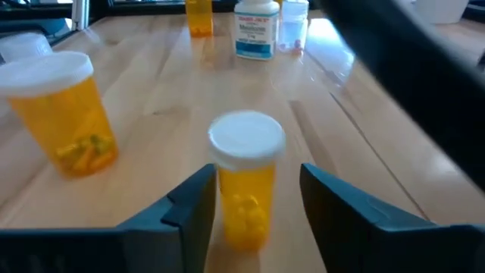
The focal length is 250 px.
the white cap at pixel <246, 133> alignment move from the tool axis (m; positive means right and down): (-0.010, -0.027)
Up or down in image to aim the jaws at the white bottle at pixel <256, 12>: up
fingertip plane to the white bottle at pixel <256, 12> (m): 0.209
